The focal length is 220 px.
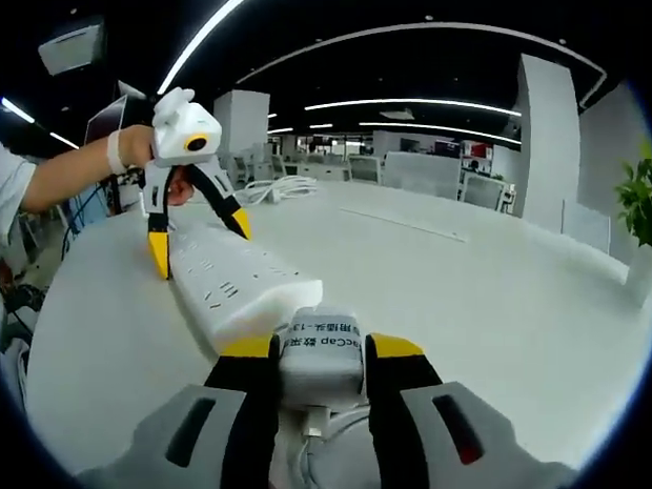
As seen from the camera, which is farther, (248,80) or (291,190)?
(248,80)

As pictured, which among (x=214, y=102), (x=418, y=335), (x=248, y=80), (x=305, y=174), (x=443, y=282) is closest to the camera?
(x=418, y=335)

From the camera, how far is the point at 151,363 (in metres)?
0.094

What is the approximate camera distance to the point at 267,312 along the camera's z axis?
130 mm

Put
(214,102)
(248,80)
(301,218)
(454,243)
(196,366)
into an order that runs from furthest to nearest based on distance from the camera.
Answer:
(214,102)
(248,80)
(301,218)
(454,243)
(196,366)

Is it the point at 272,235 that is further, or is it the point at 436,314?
the point at 272,235

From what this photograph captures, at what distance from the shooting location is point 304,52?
2785mm

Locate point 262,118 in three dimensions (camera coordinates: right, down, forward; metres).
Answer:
(-1.424, -2.841, 4.281)

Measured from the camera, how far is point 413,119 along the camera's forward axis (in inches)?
177.45

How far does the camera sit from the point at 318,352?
8.5 cm

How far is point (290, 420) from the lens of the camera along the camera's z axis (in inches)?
3.33

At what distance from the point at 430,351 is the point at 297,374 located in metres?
0.098

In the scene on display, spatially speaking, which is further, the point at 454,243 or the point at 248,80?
the point at 248,80

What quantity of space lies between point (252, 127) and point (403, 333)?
5107 mm

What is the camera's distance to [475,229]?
0.413m

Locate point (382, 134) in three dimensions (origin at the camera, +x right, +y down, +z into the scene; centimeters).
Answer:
(141.0, -274.5, 493.0)

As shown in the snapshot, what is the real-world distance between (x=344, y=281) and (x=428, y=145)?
18.135ft

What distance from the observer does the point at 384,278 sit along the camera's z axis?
0.218 metres

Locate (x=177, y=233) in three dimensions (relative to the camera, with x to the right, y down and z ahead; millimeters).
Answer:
(-180, -12, 226)

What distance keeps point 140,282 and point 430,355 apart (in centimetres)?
27.3

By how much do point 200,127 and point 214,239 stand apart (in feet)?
0.388

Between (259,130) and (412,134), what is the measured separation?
3626 mm

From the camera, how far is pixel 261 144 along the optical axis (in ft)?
13.119
